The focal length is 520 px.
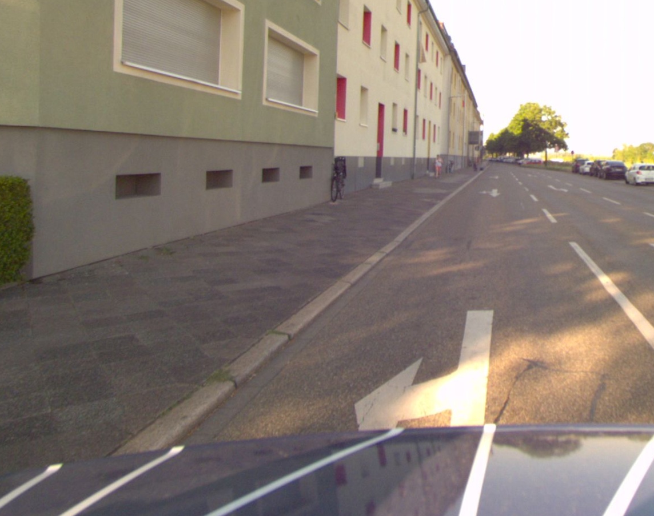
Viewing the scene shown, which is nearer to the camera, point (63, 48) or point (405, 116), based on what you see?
point (63, 48)

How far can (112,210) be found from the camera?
7822mm

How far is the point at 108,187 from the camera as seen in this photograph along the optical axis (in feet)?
24.6

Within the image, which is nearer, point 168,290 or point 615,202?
point 168,290

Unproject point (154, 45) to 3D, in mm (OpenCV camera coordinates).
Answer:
(-2414, -3151, 8400)

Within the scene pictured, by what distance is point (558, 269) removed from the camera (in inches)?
278

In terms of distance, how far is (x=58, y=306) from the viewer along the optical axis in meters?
6.44

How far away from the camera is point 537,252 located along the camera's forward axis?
847 cm

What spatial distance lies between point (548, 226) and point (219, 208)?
6.88 m

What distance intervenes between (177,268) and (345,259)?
7.48 ft

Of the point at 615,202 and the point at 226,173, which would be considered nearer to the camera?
the point at 226,173

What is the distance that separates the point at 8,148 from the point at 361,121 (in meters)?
14.7

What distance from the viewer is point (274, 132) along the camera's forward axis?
37.9 feet

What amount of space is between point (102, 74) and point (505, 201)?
1372cm

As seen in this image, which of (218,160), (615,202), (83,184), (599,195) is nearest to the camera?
(83,184)

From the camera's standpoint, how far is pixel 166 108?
820 cm

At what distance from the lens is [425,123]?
33.9 m

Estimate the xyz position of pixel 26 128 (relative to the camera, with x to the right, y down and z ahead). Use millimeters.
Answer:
(-2854, -1375, 6281)

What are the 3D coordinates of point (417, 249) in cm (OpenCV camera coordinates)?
(166, -11, 950)

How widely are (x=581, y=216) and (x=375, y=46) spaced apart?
11.1 m

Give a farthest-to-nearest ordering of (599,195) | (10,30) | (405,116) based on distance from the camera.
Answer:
(405,116) > (599,195) > (10,30)

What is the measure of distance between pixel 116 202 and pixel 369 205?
28.7ft

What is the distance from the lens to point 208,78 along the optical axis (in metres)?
9.74
